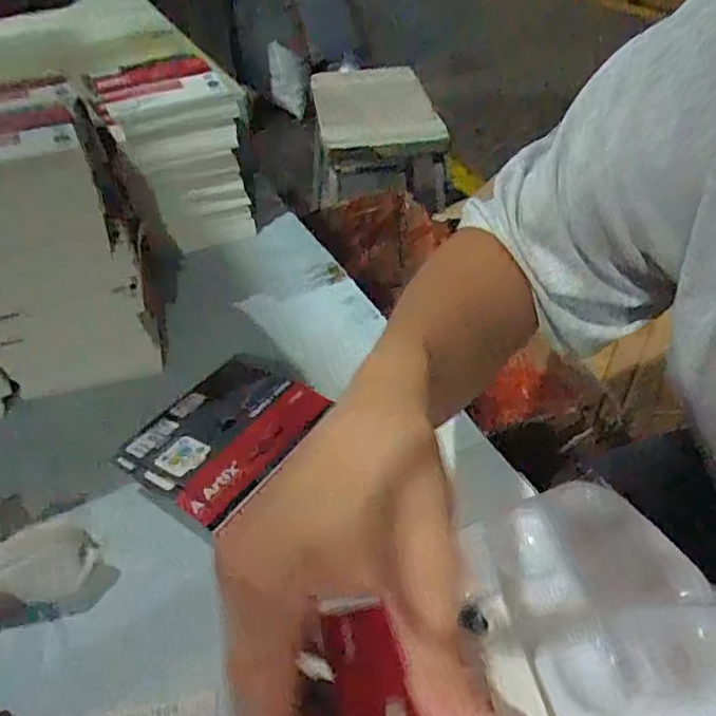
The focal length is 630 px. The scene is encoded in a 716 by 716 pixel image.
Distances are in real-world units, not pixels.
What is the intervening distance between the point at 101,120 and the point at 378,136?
2.260 ft

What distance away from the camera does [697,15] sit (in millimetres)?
240

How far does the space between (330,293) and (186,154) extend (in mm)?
167

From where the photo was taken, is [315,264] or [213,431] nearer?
[213,431]

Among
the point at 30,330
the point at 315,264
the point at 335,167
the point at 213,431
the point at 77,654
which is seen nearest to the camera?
the point at 77,654

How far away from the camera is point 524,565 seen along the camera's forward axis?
279 mm

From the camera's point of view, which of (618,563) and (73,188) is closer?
(618,563)

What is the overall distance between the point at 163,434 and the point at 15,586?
110 mm

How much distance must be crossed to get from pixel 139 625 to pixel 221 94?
416 mm

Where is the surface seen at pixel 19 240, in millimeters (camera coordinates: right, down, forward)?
(-214, -74, 398)

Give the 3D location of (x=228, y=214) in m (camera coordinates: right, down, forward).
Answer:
(-0.119, -0.132, 0.579)

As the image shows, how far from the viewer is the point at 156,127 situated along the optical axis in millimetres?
511

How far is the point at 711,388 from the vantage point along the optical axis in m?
0.289

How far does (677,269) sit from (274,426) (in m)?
0.234

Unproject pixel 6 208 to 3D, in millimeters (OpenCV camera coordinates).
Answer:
(-215, -91, 385)

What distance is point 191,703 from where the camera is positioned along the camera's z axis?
29.8 cm

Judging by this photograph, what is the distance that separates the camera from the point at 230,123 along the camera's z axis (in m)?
0.535

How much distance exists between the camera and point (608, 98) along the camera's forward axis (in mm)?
276

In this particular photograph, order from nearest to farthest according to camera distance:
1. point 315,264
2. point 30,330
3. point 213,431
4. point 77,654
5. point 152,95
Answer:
point 77,654, point 213,431, point 30,330, point 152,95, point 315,264

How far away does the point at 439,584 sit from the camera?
182 mm

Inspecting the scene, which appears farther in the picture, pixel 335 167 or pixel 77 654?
pixel 335 167

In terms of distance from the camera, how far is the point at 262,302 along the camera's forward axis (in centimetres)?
52.0

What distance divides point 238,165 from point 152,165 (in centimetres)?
7.4
